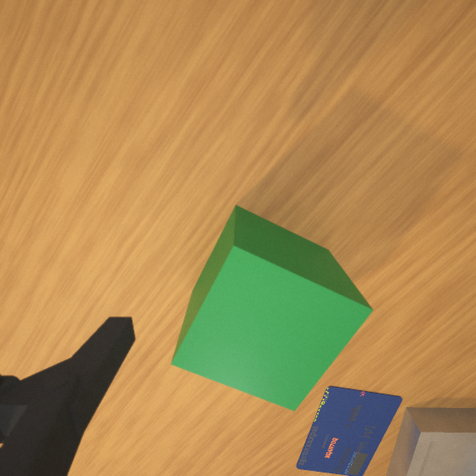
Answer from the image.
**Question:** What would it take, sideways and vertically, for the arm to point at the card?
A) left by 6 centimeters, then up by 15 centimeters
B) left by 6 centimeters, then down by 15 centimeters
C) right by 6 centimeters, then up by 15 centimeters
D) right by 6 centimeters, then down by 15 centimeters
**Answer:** D

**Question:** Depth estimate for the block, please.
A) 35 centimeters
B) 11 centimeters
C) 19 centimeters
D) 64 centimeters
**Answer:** B

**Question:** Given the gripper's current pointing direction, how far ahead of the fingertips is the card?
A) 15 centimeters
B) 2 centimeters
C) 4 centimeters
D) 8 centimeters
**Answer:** D

